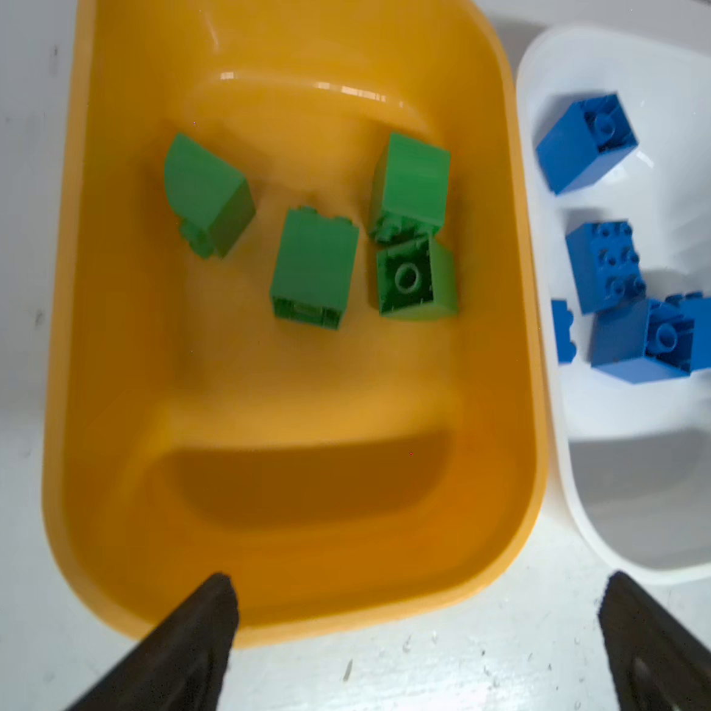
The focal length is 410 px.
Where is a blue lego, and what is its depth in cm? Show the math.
Pixel: (607, 272)
Edges: (596, 223), (615, 306)
Size in the image = √((615 − 596)² + (306 − 223)²) = 85 px
True size ≈ 4.6 cm
Depth = focal length × true size ÷ size in the image = 410 × 4.6 ÷ 85 = 22.2 cm
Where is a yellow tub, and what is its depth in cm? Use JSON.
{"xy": [330, 465], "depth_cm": 19.8}
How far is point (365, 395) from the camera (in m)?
0.207
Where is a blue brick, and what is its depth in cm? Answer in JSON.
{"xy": [643, 336], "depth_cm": 20.8}
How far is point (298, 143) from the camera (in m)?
0.215
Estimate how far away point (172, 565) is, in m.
0.150
